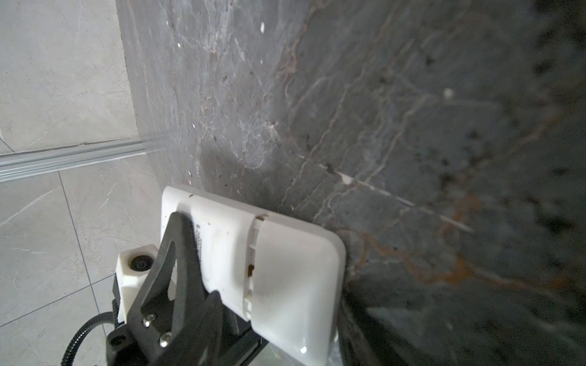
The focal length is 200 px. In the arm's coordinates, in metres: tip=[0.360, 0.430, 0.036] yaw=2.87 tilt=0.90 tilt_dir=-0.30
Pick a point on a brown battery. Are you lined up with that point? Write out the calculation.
Brown battery: pixel (250, 270)
Spot straight below the gripper: (278, 300)
Offset right in the image ≈ -0.015 m
Offset up in the image ≈ 0.009 m
Image right, in the arm's axes = (cos(yaw), sin(yaw)) = (cos(2.87), sin(2.87)) = (-0.963, 0.268)
Image up, in the arm's axes = (-sin(yaw), cos(yaw)) = (-0.268, -0.963)
Move = offset right · image right + offset up · image up = -0.015 · (-0.963, 0.268) + 0.009 · (-0.268, -0.963) = (0.012, -0.013) m
Target = tip + move = (0.360, 0.430) + (0.012, -0.013) = (0.372, 0.417) m
Length of the move = √(0.012² + (-0.013)²) = 0.018 m
Lined up (within 0.02 m)? 0.018 < 0.02, so yes
